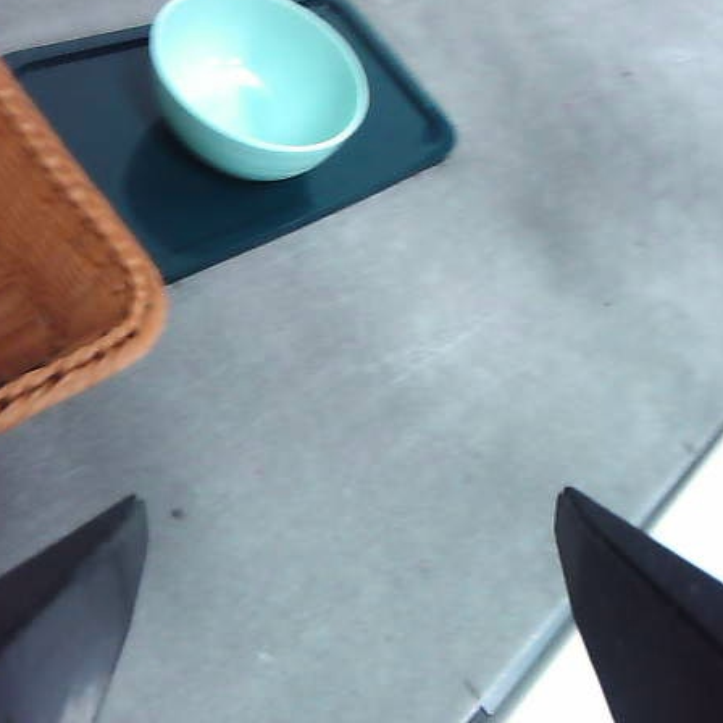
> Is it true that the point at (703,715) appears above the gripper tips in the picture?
Nope.
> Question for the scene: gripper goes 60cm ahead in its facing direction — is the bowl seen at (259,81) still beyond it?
Nope.
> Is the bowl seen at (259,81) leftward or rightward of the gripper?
Left.
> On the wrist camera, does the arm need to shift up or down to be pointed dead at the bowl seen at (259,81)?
Up.
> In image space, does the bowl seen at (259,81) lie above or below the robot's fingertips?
Above.
